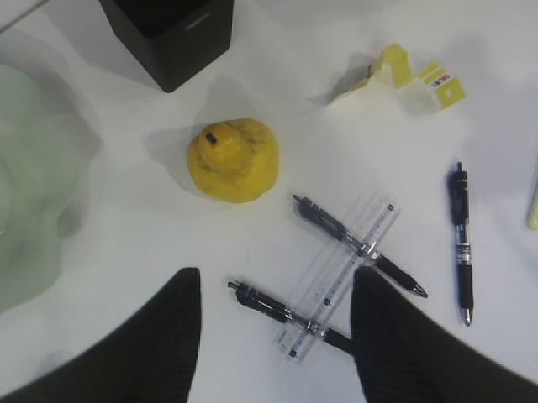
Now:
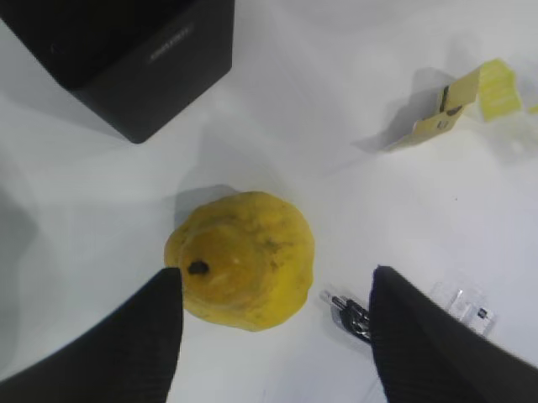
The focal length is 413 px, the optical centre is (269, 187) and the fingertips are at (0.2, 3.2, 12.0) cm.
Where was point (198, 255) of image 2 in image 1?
[210, 131]
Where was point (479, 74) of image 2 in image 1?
[385, 51]
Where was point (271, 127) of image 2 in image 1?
[255, 85]
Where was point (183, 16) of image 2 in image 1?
[206, 6]
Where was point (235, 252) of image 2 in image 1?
[231, 135]
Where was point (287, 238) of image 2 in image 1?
[262, 139]
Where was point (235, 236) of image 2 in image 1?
[231, 128]
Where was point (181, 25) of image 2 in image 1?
[205, 11]
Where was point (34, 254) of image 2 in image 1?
[100, 158]
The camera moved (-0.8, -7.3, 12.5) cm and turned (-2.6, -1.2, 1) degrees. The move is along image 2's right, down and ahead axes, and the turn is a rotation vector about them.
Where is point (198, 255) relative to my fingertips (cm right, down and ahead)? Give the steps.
Same point in image 1: (210, 131)
Lens distortion: small
Corrected for the turn = (210, 131) rotated by (2.6, 1.2, -1) degrees = (217, 113)
Parallax in y = 113 − 255 = -142 px
Pixels from centre = 113 − 187 = -74 px
Depth = (focal length × move down − pixels from centre × move ahead) ÷ parallax = (413 × (-7.3) − (-74) × 12.5) ÷ (-142) = (-3014.9 − (-925)) ÷ (-142) = -2089.9 ÷ (-142) = 14.7 cm
Right of the camera = (x − centre x) × depth ÷ focal length = (198 − 269) × 14.7 ÷ 413 = -2.5 cm
Down from the camera = (y − centre y) × depth ÷ focal length = (255 − 187) × 14.7 ÷ 413 = 2.4 cm
Offset = (right, down, depth) − fingertips = (-2.5, 2.4, 14.7) − (0.2, 3.2, 12.0) = (-2.7, -0.8, 2.7) cm
Would closing now pinch that exact spot? no
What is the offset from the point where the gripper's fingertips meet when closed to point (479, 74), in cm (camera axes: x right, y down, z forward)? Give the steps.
Same point in image 1: (385, 51)
Lens distortion: small
Corrected for the turn = (385, 51) rotated by (2.6, 1.2, -1) degrees = (394, 27)
Parallax in x = 394 − 479 = -85 px
Pixels from centre = 394 − 269 = 125 px
Depth = (focal length × move right − pixels from centre × move ahead) ÷ parallax = (413 × (-0.8) − 125 × 12.5) ÷ (-85) = (-330.4 − 1562.5) ÷ (-85) = -1892.9 ÷ (-85) = 22.3 cm
Right of the camera = (x − centre x) × depth ÷ focal length = (479 − 269) × 22.3 ÷ 413 = 11.3 cm
Down from the camera = (y − centre y) × depth ÷ focal length = (74 − 187) × 22.3 ÷ 413 = -6.1 cm
Offset = (right, down, depth) − fingertips = (11.3, -6.1, 22.3) − (0.2, 3.2, 12.0) = (11.1, -9.3, 10.3) cm
Would closing now pinch that exact spot? no
